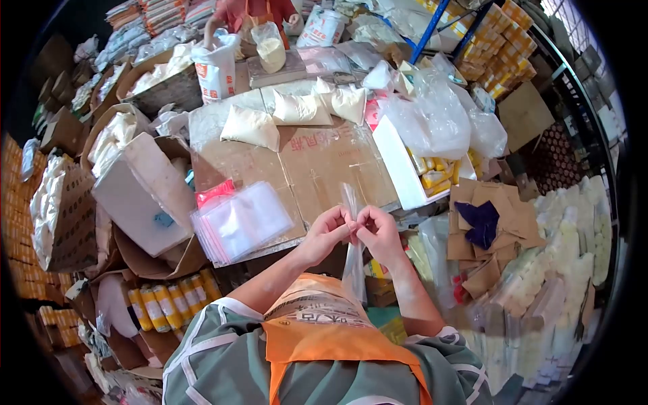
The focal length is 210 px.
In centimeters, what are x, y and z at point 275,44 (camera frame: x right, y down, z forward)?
(-21.3, -75.4, 85.4)

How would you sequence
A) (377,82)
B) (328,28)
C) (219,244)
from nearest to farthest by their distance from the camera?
(219,244)
(377,82)
(328,28)

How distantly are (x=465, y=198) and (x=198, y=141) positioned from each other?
4.530ft

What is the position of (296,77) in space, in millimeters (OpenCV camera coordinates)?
(-117, -655, 1069)

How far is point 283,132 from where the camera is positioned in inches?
39.52

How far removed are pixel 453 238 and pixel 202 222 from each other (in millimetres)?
1129

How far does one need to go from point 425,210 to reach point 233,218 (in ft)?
3.335

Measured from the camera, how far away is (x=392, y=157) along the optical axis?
907 millimetres

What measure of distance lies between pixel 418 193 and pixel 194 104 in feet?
5.815

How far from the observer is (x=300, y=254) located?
0.353 meters

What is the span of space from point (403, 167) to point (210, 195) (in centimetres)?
86.4

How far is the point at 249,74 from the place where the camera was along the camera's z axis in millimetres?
1024

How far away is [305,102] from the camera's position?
3.218 ft

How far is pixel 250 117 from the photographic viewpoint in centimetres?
92.6

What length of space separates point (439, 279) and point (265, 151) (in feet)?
3.615

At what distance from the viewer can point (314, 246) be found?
347 millimetres

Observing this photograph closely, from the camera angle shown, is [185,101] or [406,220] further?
[185,101]

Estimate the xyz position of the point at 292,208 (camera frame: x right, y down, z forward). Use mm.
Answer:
(-108, 76, 915)

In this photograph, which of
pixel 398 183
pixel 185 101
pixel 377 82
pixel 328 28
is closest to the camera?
pixel 398 183

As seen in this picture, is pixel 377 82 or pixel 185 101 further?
pixel 185 101

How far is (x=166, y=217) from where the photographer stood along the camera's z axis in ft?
3.272

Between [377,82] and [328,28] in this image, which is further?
[328,28]

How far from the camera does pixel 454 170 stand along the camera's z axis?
0.926 meters
